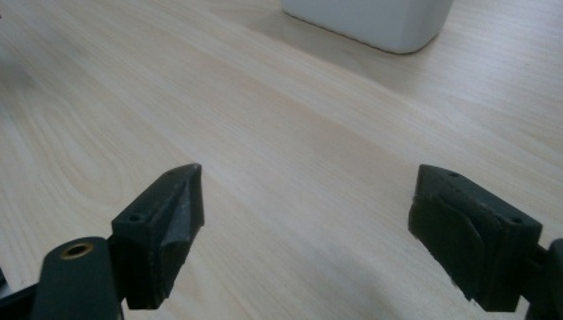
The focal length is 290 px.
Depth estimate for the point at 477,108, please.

0.19 metres.

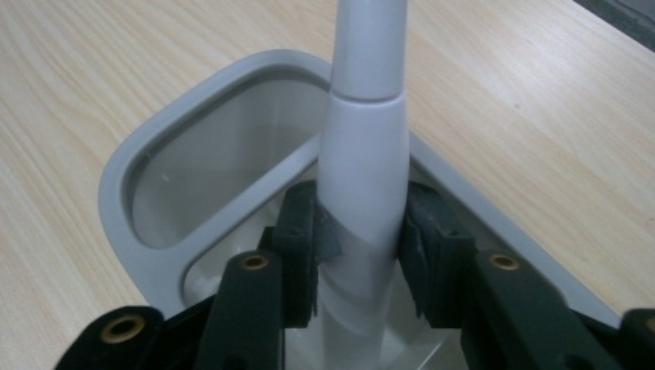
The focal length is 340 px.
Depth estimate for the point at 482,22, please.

0.25 metres.

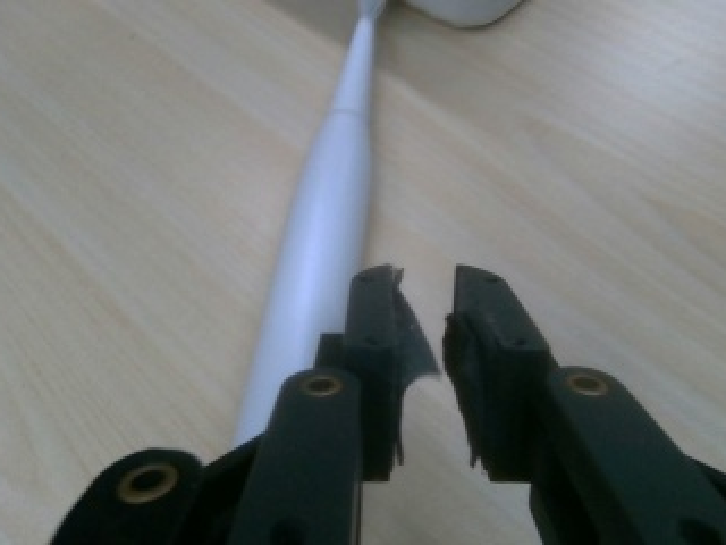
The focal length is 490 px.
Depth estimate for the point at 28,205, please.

0.18 metres.

